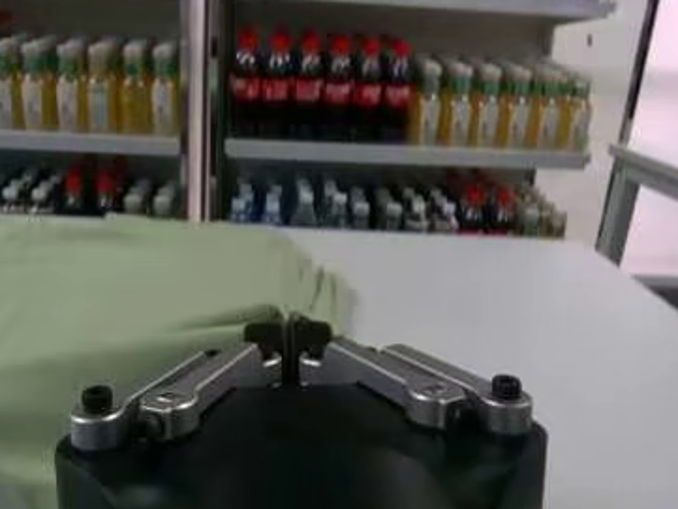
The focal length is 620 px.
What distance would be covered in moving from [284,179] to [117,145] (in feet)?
1.527

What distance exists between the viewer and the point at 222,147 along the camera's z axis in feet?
4.537

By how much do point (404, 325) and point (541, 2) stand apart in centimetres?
117.0

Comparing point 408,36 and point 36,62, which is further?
point 408,36

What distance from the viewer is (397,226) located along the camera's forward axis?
1518mm

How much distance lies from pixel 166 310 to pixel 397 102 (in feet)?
3.573

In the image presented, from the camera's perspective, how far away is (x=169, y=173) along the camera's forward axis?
1630 mm

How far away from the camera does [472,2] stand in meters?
1.397

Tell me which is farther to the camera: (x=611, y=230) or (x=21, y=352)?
(x=611, y=230)

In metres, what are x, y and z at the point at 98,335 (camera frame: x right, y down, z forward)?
(-0.166, 0.056, 0.422)

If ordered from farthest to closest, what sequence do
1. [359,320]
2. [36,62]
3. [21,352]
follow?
[36,62] → [359,320] → [21,352]

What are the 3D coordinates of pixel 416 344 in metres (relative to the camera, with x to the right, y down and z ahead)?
(0.056, 0.066, 0.462)

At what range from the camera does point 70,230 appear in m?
0.598

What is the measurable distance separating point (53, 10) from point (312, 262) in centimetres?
136.6

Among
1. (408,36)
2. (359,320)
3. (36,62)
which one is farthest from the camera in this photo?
(408,36)

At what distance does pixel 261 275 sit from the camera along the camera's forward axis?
54.2 centimetres

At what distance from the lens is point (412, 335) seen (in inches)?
18.68

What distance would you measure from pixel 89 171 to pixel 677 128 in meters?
1.897

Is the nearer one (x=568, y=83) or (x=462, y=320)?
(x=462, y=320)

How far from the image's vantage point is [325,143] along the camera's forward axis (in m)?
1.414

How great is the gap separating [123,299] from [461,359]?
10.22 inches

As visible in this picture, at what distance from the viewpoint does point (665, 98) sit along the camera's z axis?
211.5cm

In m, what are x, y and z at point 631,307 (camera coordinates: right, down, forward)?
(0.257, 0.046, 0.563)
